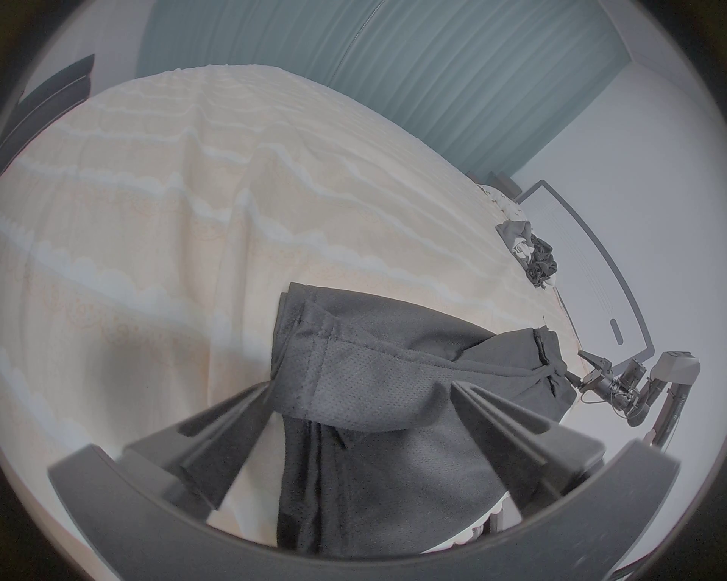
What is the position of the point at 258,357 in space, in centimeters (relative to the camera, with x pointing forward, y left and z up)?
(8.0, 4.8, -3.0)

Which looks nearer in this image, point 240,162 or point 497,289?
point 240,162

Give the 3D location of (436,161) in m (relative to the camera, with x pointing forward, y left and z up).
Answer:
(0.768, -0.337, 0.594)

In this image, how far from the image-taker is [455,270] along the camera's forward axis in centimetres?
23.3

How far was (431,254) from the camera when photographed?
21.9 centimetres

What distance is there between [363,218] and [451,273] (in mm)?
124

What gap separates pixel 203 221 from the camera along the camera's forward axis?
9.6 centimetres

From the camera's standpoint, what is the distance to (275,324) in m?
0.093

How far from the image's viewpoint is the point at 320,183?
0.175 metres

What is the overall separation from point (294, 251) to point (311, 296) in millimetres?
34

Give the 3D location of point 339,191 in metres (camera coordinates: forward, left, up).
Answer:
(0.183, 0.024, 0.099)

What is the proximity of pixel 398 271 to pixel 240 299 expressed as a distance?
12.3 cm

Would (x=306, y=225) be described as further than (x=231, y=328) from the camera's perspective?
Yes

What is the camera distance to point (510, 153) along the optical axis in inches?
50.02

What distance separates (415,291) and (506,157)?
210.6 centimetres

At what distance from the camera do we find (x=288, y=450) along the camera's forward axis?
0.070 m

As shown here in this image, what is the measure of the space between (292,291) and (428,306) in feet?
0.377

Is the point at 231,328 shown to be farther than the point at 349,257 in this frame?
No

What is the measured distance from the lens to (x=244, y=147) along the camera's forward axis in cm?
14.7

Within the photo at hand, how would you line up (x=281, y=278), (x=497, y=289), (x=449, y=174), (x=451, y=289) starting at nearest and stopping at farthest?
1. (x=281, y=278)
2. (x=451, y=289)
3. (x=497, y=289)
4. (x=449, y=174)

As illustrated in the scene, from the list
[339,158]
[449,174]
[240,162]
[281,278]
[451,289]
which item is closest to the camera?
[281,278]

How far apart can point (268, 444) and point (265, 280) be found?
0.268 ft

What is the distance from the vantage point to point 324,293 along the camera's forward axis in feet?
0.363
